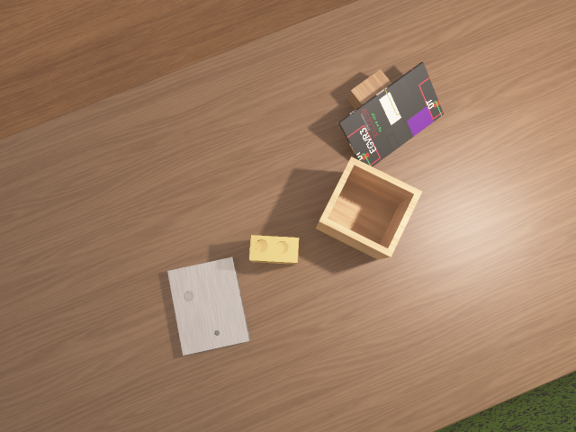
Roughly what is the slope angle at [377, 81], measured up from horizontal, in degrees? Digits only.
0
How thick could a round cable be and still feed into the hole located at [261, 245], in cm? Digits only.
1.6
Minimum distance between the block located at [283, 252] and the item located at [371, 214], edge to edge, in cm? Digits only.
3.0
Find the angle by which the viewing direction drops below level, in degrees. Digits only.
83
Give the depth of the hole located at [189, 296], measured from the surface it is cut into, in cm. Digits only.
0.6
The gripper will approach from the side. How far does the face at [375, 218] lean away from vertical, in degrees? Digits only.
90
